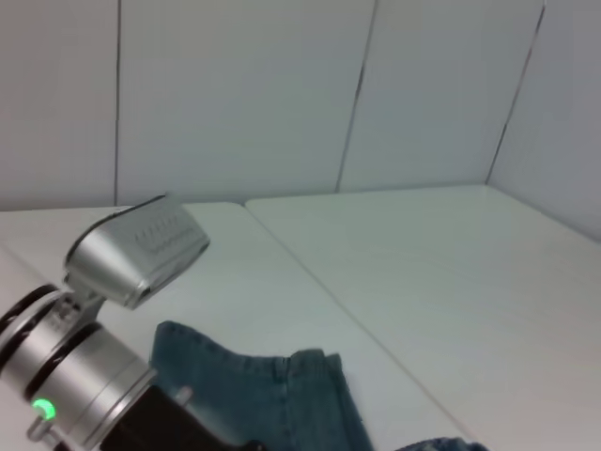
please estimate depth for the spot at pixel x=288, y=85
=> About 87.7 centimetres from the camera.
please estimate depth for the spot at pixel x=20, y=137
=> About 73.7 centimetres from the camera.
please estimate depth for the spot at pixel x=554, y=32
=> About 102.3 centimetres from the camera.
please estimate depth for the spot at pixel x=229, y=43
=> About 80.2 centimetres from the camera.
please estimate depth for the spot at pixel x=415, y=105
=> About 101.2 centimetres from the camera.
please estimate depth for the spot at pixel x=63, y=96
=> About 73.6 centimetres from the camera.
